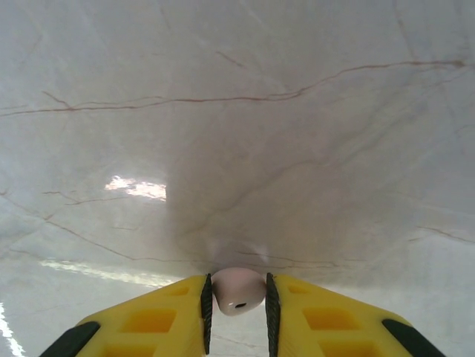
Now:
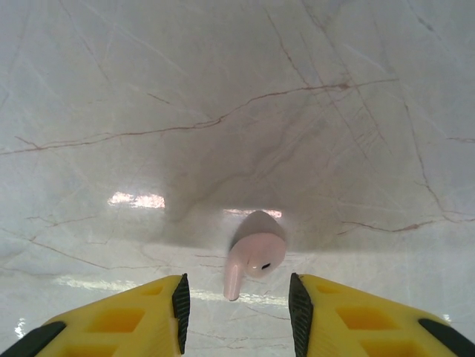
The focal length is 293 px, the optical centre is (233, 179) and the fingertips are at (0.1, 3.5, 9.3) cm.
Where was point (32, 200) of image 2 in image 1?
[53, 171]
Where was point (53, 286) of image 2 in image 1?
[65, 274]
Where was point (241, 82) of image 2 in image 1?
[335, 48]
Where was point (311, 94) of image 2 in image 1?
[416, 70]
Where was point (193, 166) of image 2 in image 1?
[256, 147]
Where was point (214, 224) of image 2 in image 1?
[267, 217]
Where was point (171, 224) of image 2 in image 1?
[217, 214]
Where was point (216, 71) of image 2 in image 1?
[307, 30]
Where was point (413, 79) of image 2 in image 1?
out of view
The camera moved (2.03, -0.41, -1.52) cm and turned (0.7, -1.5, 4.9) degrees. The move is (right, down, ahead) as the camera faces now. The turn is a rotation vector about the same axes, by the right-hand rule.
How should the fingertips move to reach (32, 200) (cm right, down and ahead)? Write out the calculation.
In image 1: (53, 171)
Lens distortion: small
Without the rotation = (53, 171) rotated by (-0.7, 1.5, -4.9) degrees = (64, 190)
Disparity in x = 64 - 32 = 32 px
Pixels from centre = 64 - 233 = -169 px
Depth = (focal length · move right - pixels from centre · move ahead) / disparity = (293 · 2.03 - (-169) · (-1.52)) / 32 = (594.79 - 256.88) / 32 = 337.91 / 32 = 10.6 cm
Right of the camera = (x - centre x) · depth / focal length = (32 - 233) · 10.6 / 293 = -7.3 cm
Down from the camera = (y - centre y) · depth / focal length = (200 - 179) · 10.6 / 293 = 0.8 cm
From the fingertips = (right, down, depth) - fingertips = (-7.3, 0.8, 10.6) - (0.1, 3.5, 9.3) = (-7.4, -2.7, 1.3) cm
Would closing now pinch that exact spot? no
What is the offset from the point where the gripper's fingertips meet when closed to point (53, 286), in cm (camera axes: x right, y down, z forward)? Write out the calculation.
In image 1: (65, 274)
Lens distortion: small
Without the rotation = (65, 274) rotated by (-0.7, 1.5, -4.9) degrees = (83, 290)
Disparity in x = 83 - 53 = 30 px
Pixels from centre = 83 - 233 = -150 px
Depth = (focal length · move right - pixels from centre · move ahead) / disparity = (293 · 2.03 - (-150) · (-1.52)) / 30 = (594.79 - 228) / 30 = 366.79 / 30 = 12.2 cm
Right of the camera = (x - centre x) · depth / focal length = (53 - 233) · 12.2 / 293 = -7.5 cm
Down from the camera = (y - centre y) · depth / focal length = (286 - 179) · 12.2 / 293 = 4.5 cm
From the fingertips = (right, down, depth) - fingertips = (-7.5, 4.5, 12.2) - (0.1, 3.5, 9.3) = (-7.6, 1.0, 2.9) cm
Would closing now pinch that exact spot? no
